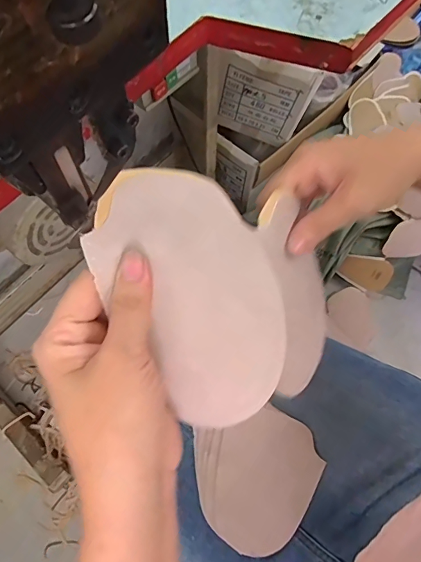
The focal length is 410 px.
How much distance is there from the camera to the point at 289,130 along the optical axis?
954 mm

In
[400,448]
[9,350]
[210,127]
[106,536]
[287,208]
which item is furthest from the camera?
[9,350]

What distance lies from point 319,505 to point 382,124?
3.212ft

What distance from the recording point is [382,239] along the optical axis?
3.248 feet

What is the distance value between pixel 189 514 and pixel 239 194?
85.6 centimetres

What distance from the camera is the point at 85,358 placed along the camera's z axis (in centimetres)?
18.2

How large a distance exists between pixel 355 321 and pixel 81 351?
99.6 centimetres

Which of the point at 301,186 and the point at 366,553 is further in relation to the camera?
the point at 366,553

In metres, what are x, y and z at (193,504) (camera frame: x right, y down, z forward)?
(-0.018, 0.230, 0.414)

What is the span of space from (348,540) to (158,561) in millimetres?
275

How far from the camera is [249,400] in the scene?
0.217 metres

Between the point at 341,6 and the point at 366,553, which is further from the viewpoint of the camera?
the point at 341,6

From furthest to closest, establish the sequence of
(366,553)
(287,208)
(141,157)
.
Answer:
(141,157)
(366,553)
(287,208)

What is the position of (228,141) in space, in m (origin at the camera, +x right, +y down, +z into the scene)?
(0.039, -0.331, 0.989)

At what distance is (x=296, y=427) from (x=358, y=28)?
423 mm

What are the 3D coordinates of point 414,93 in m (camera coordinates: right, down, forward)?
(0.533, -0.492, 1.136)

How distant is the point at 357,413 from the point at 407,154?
270 mm

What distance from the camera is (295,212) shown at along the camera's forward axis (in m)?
0.291

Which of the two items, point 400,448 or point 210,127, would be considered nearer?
point 400,448

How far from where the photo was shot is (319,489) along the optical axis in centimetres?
41.5

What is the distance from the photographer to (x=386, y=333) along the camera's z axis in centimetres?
107.8

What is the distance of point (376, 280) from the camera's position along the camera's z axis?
1.065m

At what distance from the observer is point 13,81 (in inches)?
4.09
